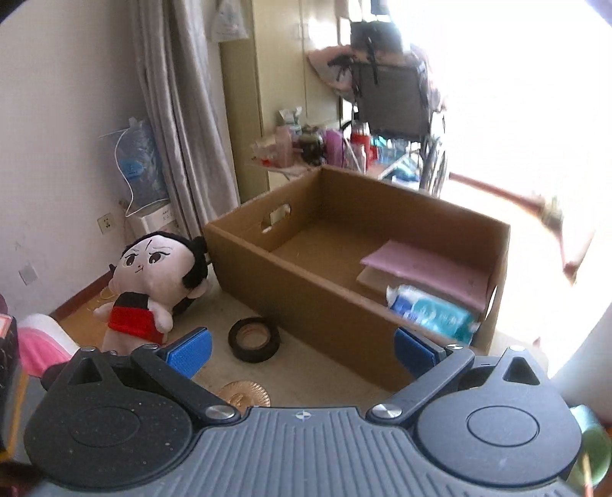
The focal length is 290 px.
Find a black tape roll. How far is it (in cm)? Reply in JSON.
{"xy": [258, 353], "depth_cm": 33.1}
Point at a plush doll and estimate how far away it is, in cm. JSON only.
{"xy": [160, 273], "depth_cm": 33.6}
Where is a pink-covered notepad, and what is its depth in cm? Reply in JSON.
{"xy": [436, 275], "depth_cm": 40.8}
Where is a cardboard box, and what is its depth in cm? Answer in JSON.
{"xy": [311, 290], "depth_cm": 28.8}
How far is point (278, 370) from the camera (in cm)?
32.5
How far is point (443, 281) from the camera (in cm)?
38.6
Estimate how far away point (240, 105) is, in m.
1.239
